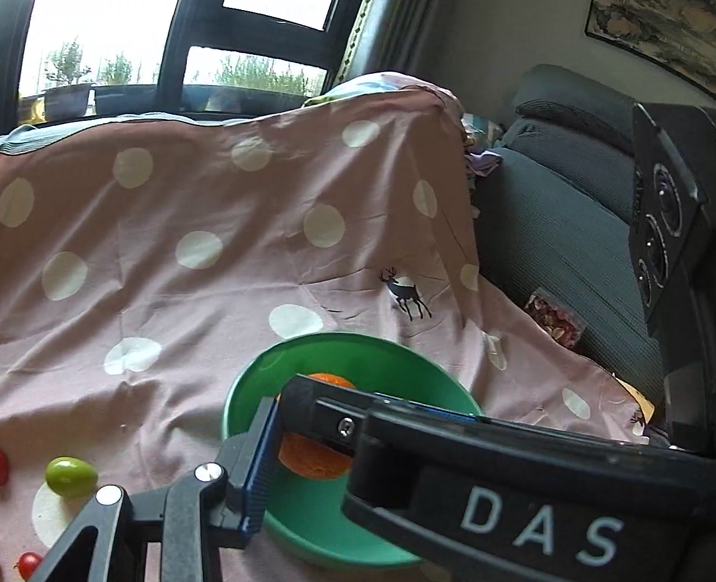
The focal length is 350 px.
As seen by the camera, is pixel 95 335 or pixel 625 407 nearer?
pixel 95 335

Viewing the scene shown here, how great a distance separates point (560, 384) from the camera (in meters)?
0.505

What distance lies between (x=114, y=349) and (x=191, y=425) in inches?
5.87

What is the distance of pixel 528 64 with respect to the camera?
0.883 metres

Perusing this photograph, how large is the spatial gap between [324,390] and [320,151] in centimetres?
54.5

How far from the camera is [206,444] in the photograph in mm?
229

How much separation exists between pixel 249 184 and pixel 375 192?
0.668 feet

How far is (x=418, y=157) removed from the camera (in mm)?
572

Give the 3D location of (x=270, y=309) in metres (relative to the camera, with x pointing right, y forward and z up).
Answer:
(-0.110, 0.423, -0.023)

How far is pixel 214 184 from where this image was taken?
485 millimetres

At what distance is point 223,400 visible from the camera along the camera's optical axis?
263 mm

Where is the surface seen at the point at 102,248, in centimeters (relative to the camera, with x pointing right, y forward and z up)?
(-33.6, 36.2, 6.6)

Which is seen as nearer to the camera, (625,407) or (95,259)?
(95,259)

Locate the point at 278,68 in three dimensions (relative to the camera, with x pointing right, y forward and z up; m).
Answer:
(-0.294, 1.122, 0.884)

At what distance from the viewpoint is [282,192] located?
531 mm

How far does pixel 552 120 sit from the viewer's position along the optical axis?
77.7 centimetres

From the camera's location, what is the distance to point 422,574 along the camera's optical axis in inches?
7.62

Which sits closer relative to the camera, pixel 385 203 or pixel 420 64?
pixel 385 203

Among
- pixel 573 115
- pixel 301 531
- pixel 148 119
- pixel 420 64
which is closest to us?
pixel 301 531

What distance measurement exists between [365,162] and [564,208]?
1.508ft

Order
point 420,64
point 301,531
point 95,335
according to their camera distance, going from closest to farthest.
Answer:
point 301,531
point 95,335
point 420,64

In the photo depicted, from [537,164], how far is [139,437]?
93.8 centimetres

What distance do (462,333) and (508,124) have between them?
0.860m
